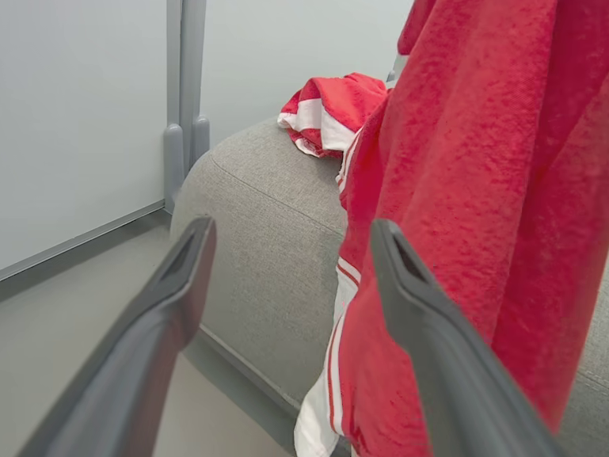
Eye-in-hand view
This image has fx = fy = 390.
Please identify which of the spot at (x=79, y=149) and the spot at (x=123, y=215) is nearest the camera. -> Comparing the spot at (x=79, y=149) with the spot at (x=123, y=215), the nearer to the camera is the spot at (x=79, y=149).
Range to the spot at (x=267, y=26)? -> From the lens, the spot at (x=267, y=26) is about 77.7 cm away.
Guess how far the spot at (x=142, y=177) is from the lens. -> The spot at (x=142, y=177) lies at roughly 69.6 cm from the camera.
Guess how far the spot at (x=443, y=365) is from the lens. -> The range from the camera to the spot at (x=443, y=365) is 7.3 cm.
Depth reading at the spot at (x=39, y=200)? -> From where the picture was taken, the spot at (x=39, y=200) is about 54.9 cm away.
